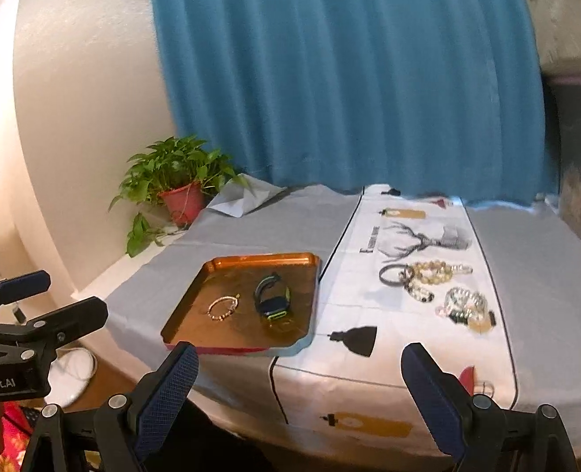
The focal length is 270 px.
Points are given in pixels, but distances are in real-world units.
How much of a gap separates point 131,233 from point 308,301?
2.255 feet

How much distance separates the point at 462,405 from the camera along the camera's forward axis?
0.057 metres

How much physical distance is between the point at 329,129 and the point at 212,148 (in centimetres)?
41.9

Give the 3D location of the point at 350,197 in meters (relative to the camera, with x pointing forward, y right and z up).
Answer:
(0.839, 0.186, 0.122)

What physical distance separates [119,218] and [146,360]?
0.497 m

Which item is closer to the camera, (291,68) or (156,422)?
(156,422)

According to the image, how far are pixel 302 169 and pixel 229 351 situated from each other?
694mm

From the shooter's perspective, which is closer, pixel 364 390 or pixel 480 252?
pixel 364 390

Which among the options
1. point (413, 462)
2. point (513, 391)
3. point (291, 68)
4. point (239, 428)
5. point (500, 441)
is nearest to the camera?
point (500, 441)

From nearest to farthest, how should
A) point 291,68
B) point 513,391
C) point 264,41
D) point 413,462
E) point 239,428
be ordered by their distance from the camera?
point 513,391 → point 413,462 → point 239,428 → point 264,41 → point 291,68

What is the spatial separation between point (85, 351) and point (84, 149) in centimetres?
104.3

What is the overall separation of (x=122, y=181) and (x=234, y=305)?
63.7 cm

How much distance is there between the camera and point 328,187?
2.969 feet

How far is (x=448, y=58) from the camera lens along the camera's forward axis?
512 millimetres

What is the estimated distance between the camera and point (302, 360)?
32.4 cm

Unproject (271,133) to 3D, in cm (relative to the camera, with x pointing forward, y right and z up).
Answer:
(83.6, -6.3, 33.1)

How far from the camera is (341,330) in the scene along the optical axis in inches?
14.14

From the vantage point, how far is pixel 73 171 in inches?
23.58

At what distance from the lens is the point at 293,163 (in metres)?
0.894

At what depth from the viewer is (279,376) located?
31.6 cm

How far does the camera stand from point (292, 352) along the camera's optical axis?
0.332m

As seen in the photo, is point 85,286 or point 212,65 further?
point 212,65

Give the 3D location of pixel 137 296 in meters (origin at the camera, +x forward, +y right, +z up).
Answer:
(0.539, -0.350, -0.129)
